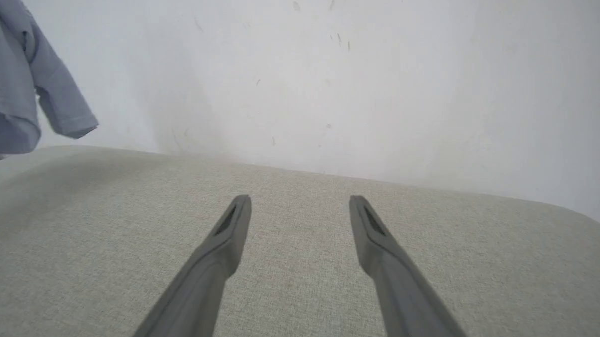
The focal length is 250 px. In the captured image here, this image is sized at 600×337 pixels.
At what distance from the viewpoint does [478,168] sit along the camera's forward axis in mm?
488

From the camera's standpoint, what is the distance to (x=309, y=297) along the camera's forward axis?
19.6 cm

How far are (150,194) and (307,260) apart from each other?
0.228m

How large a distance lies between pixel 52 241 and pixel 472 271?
1.345 ft

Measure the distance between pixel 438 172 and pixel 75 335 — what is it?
0.577 m

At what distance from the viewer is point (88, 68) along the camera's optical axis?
23.51 inches

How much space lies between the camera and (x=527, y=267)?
0.768 feet

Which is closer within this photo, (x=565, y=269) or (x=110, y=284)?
(x=110, y=284)

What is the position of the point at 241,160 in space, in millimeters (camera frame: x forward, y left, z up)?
(614, 146, 20)

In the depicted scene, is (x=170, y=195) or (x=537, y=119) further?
(x=537, y=119)

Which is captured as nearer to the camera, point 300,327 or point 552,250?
point 300,327

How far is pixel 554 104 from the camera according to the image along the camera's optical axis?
1.335 ft

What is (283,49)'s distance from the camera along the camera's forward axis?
18.68 inches

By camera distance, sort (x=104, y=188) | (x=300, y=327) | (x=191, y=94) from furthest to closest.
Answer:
(x=191, y=94) → (x=104, y=188) → (x=300, y=327)

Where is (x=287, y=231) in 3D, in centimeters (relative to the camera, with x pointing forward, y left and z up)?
(26.5, 1.4, -6.8)

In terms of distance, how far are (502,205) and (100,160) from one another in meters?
0.652

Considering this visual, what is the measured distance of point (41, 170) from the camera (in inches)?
15.42

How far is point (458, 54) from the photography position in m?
0.411

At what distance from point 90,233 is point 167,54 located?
431mm

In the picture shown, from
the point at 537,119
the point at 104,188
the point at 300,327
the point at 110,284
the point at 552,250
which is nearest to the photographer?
the point at 300,327

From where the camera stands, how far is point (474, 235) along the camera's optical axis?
0.903 feet

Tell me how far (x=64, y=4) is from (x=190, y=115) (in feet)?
1.226

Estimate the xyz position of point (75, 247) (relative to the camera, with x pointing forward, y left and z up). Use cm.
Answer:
(23.1, 21.7, -7.7)
